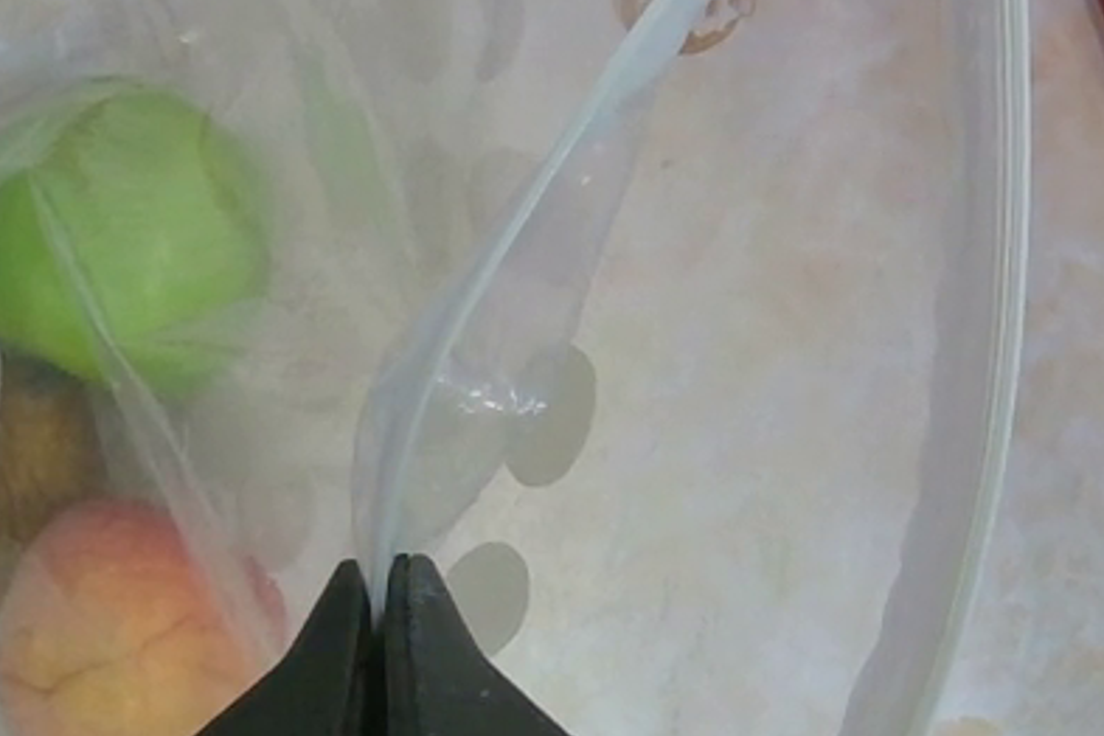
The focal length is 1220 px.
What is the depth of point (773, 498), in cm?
39.8
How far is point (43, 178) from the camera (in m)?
0.303
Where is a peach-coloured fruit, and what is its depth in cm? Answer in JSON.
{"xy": [125, 653], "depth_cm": 32.2}
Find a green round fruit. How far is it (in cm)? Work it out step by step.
Pixel: (116, 186)
Opposite edges: (64, 370), (175, 97)
Size in the image = √((175 - 64)² + (370 - 97)²) = 295 px
True size ≈ 7.7 cm
Depth = focal length · true size / size in the image = 1220 · 7.7 / 295 = 31.8 cm
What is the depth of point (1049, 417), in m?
0.429
